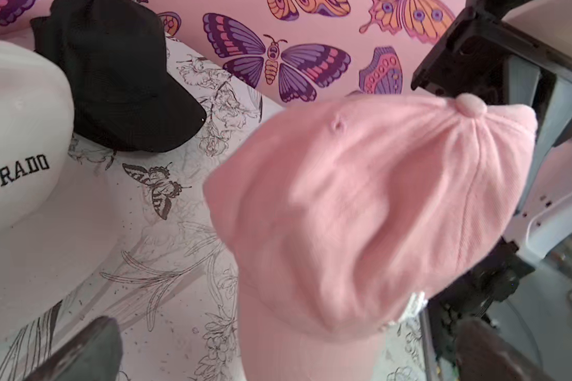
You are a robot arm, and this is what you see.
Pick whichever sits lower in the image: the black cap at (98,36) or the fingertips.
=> In the image, the fingertips appear lower than the black cap at (98,36).
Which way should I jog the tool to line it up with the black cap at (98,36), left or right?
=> Going by the photo, left.
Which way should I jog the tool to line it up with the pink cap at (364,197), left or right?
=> Going by the photo, right.
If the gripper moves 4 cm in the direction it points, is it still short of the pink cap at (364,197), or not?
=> yes
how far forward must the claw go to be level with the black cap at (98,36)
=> Approximately 0.344 m.
